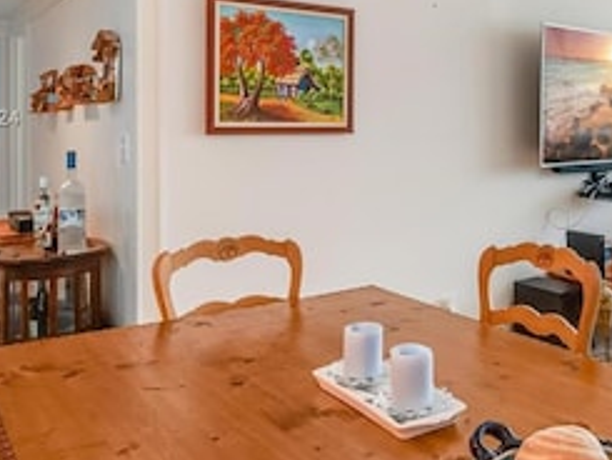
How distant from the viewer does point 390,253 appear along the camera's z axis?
3825 millimetres

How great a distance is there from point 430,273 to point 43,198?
2.27 meters

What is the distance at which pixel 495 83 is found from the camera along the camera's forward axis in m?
4.07

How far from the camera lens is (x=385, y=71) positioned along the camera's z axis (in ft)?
12.1

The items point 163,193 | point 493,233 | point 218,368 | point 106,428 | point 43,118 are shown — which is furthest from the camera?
point 43,118

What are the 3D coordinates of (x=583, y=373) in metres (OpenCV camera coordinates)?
(0.60, 0.31, 1.50)

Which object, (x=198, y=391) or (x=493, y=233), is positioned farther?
(x=493, y=233)

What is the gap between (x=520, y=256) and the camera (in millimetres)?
1924

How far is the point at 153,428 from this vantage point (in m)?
1.45

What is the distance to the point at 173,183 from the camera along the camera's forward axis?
3256 millimetres

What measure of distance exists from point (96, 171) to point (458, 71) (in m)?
1.95

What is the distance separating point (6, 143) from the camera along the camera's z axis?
664cm

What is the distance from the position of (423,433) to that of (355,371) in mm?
260

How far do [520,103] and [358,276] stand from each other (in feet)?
4.88

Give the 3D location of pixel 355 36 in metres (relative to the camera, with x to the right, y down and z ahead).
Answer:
(0.25, -0.98, 3.57)

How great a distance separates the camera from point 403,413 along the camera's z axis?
1.35m

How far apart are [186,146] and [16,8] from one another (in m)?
3.57

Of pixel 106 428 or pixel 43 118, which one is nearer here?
pixel 106 428

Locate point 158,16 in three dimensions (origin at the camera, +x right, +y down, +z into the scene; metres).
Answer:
(-0.59, -0.91, 3.15)

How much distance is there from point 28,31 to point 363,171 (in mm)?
3444

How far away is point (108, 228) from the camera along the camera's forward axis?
3.79m

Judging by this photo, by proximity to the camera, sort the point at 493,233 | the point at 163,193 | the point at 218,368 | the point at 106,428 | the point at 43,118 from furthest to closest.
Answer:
the point at 43,118 > the point at 493,233 > the point at 163,193 > the point at 218,368 > the point at 106,428

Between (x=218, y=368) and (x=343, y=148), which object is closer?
(x=218, y=368)
